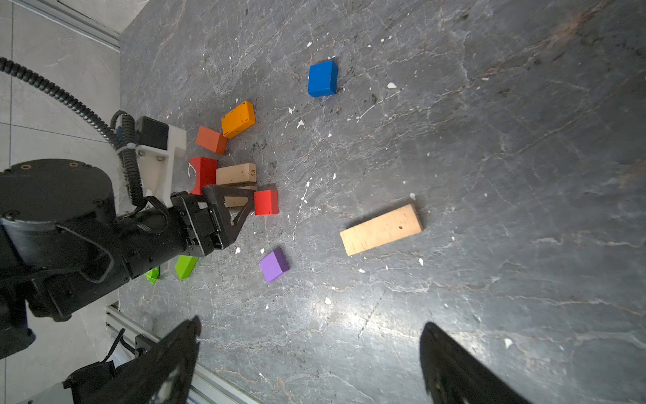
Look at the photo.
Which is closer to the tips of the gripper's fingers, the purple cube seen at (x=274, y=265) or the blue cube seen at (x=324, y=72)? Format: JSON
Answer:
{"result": "purple cube"}
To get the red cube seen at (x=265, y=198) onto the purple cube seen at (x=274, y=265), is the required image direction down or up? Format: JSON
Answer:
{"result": "down"}
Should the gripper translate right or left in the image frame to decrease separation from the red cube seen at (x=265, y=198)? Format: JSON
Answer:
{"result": "left"}
